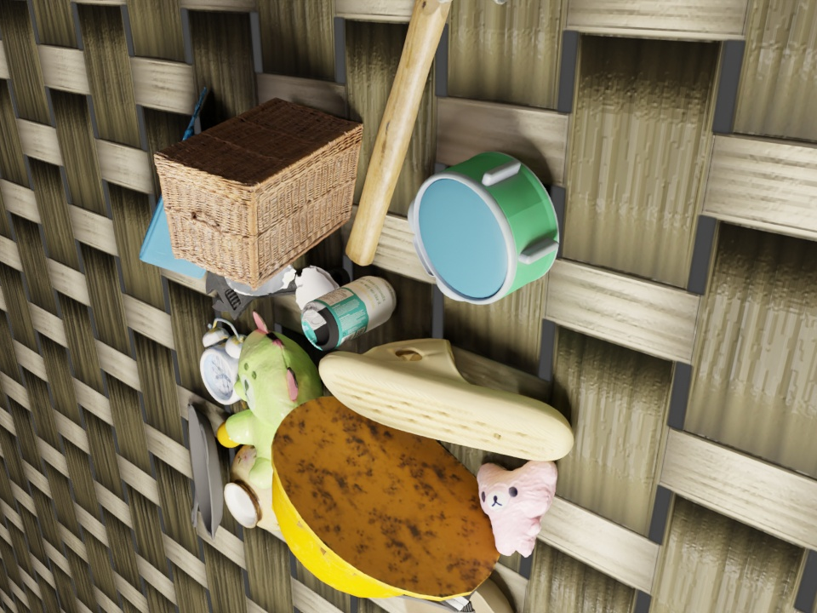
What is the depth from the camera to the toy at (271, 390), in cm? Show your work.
Opposite edges: (297, 343), (249, 482)
Real span across the view: about 18.4 cm
Span in the image = sqrt((297 - 249)^2 + (482 - 343)^2) = 147 px
Focal length: about 780 px
Depth = focal length * real span / span in the image = 780 * 18.4 / 147 = 97.6 cm
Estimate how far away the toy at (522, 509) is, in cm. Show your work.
Opposite edges: (528, 461), (527, 557)
Real span across the view: about 9.5 cm
Span in the image = sqrt((528 - 527)^2 + (557 - 461)^2) = 96 px
Depth = focal length * real span / span in the image = 780 * 9.5 / 96 = 77.2 cm
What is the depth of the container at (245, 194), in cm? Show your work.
Opposite edges: (156, 172), (357, 172)
Real span across the view: about 19.7 cm
Span in the image = 357 - 156 = 201 px
Depth = focal length * real span / span in the image = 780 * 19.7 / 201 = 76.4 cm
